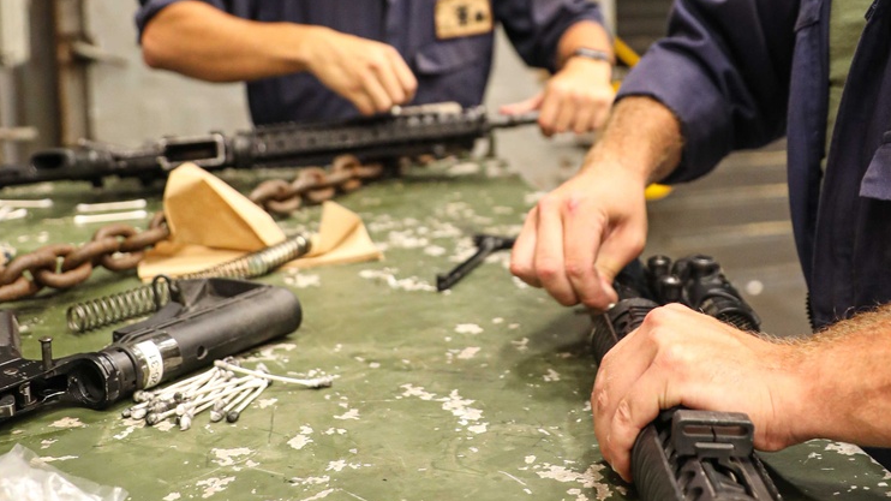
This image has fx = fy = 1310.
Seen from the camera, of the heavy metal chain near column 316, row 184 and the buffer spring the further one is the heavy metal chain.
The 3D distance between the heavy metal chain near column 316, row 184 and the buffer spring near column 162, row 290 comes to 32.7 centimetres.
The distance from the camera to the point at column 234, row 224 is 114.7 centimetres.
